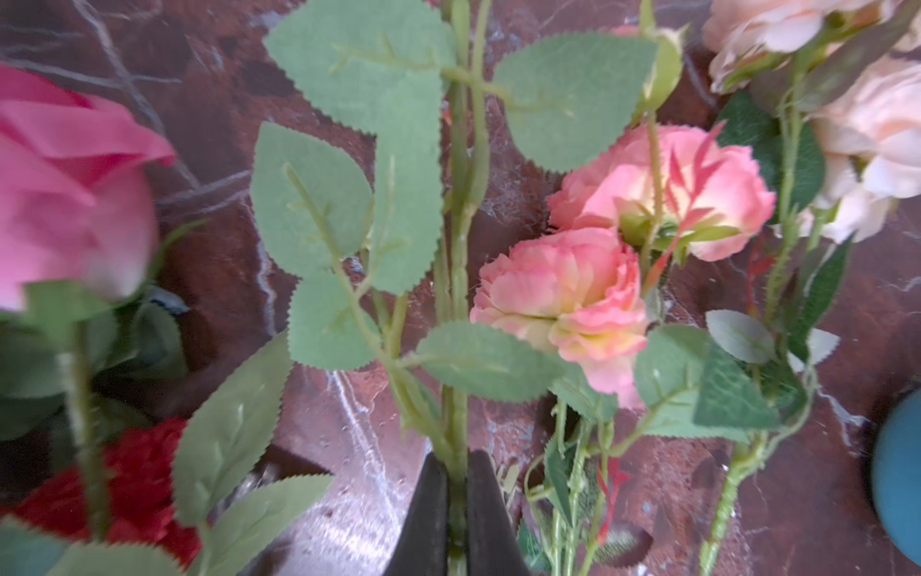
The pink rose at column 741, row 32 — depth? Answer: Looks like 13.7 centimetres.
